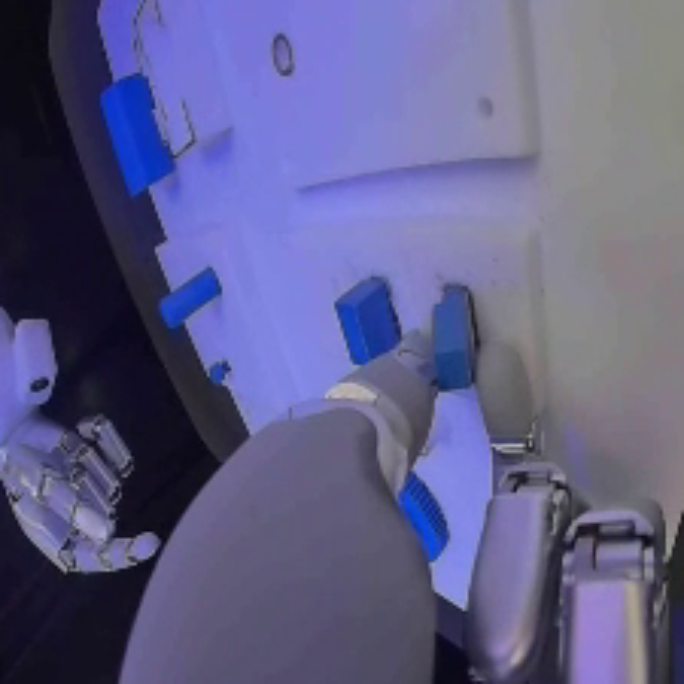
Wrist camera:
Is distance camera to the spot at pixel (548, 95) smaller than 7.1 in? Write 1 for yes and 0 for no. 1
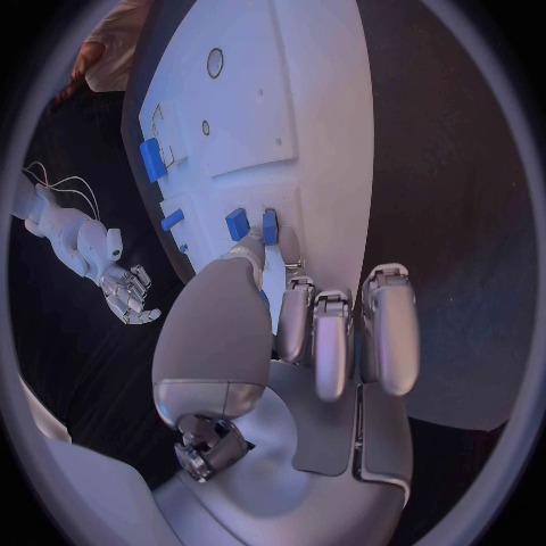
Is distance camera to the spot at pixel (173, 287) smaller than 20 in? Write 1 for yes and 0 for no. 0
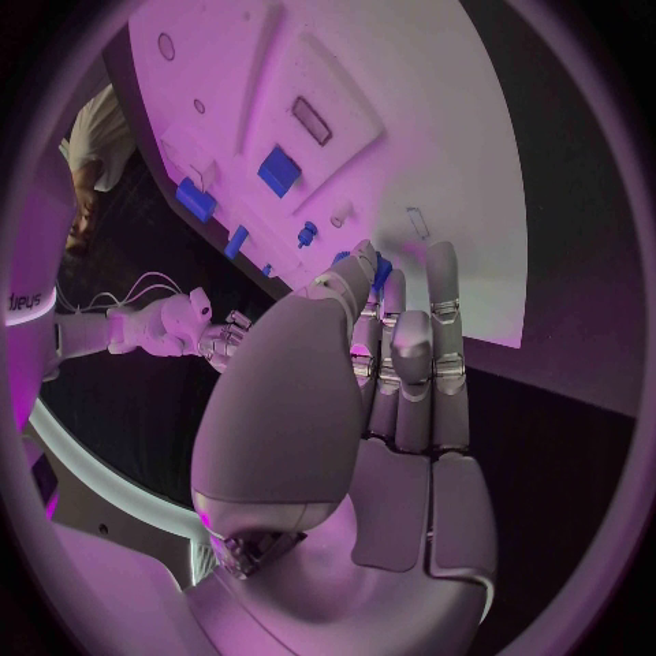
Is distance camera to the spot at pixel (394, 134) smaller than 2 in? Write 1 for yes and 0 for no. 0
